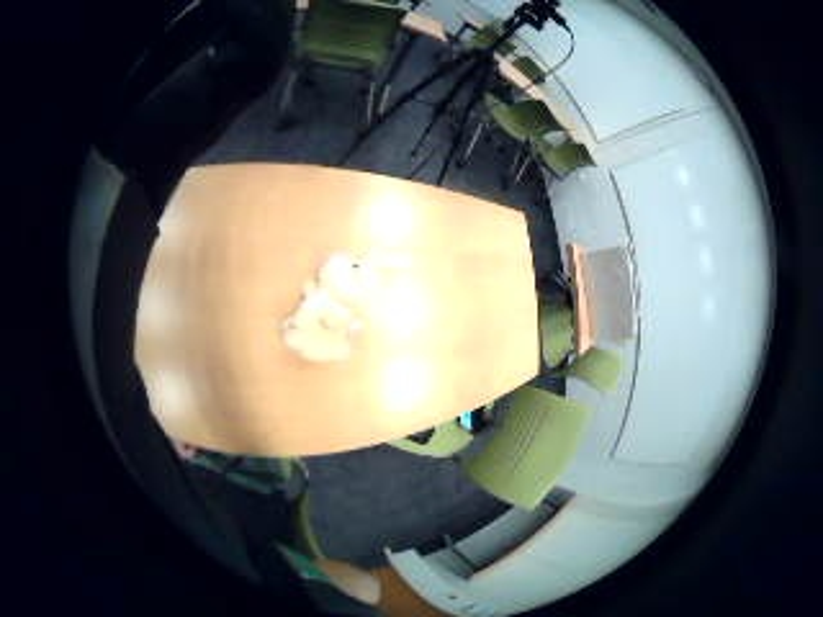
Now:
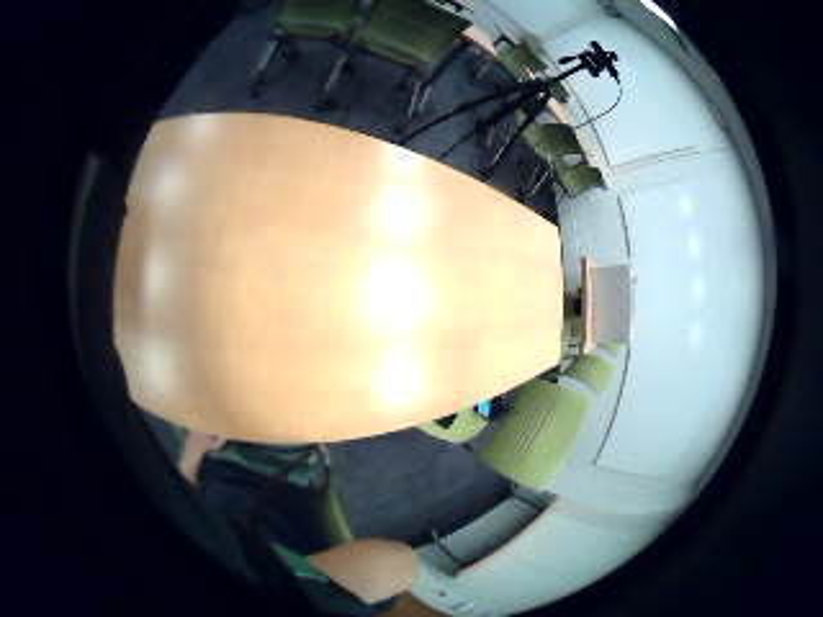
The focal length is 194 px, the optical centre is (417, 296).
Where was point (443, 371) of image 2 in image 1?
[345, 402]
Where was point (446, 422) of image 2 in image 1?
[422, 439]
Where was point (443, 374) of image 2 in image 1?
[346, 405]
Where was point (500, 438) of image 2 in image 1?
[488, 450]
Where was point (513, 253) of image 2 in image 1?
[443, 252]
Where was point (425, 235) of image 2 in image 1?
[302, 254]
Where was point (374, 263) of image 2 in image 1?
[247, 295]
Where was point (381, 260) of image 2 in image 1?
[254, 292]
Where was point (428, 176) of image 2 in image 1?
[309, 186]
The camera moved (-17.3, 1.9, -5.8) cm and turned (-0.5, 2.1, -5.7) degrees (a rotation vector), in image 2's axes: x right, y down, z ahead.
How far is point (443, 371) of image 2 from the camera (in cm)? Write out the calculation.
In image 1: (345, 402)
Lens distortion: too large to triangulate
Depth by eye ≈ 30.8 cm
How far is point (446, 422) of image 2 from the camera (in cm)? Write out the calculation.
In image 1: (422, 439)
Lens distortion: too large to triangulate
Depth by eye ≈ 74.2 cm
